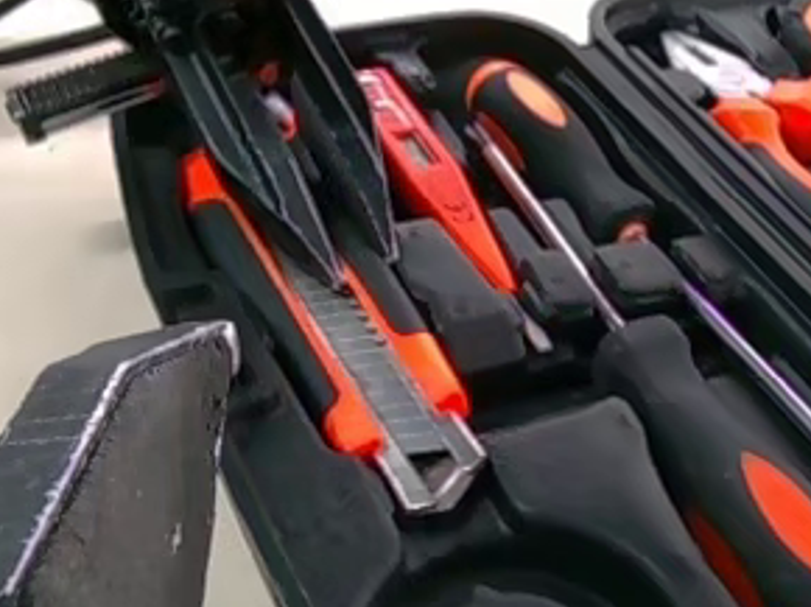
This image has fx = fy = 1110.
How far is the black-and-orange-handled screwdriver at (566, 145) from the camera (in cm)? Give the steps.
True span ≈ 2.2 cm
Edges: (529, 179), (587, 127)
Apparent span = sqrt((587 - 529)^2 + (179 - 127)^2) = 78 px
Depth = focal length * true span / apparent span = 1110 * 2.2 / 78 = 31.3 cm
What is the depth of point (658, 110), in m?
0.317
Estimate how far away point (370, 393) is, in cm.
22.1
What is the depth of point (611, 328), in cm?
25.3
